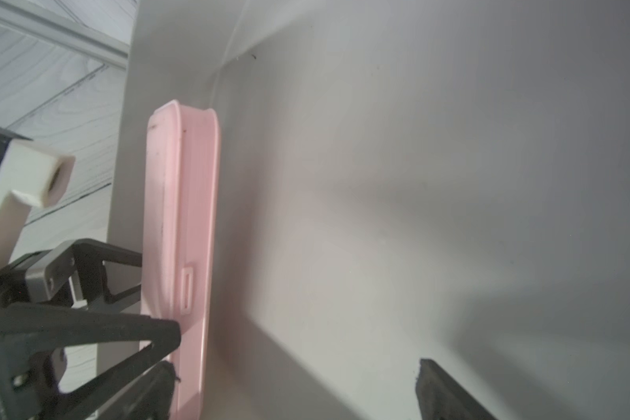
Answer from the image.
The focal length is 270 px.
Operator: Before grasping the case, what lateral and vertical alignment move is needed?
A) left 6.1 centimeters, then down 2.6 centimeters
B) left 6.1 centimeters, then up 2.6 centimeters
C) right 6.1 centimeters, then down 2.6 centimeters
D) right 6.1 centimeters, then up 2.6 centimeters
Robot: B
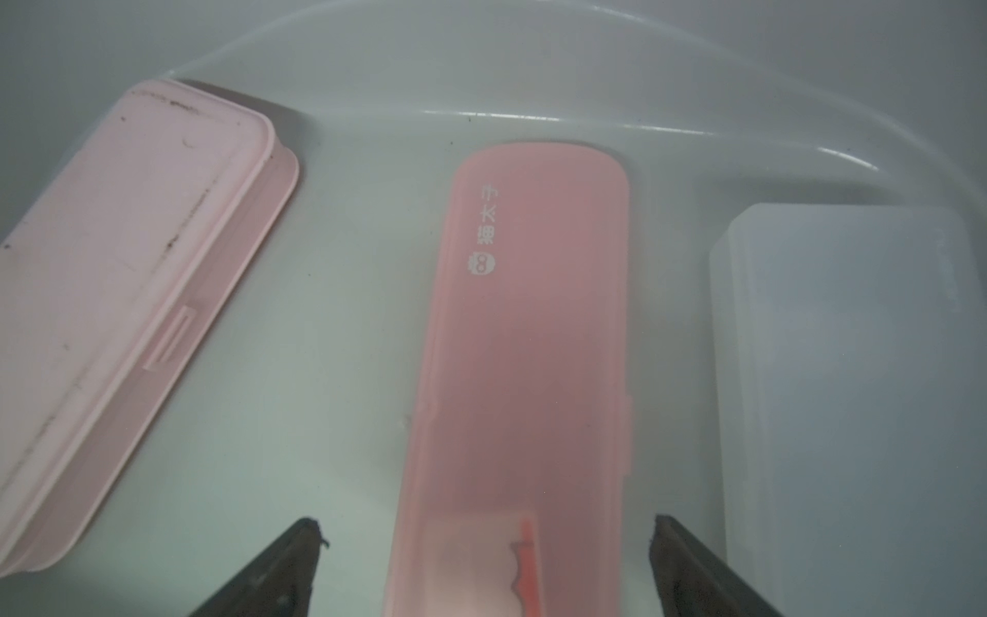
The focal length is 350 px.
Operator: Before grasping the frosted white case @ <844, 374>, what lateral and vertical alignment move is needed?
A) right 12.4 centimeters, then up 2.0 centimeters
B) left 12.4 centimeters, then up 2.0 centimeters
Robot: A
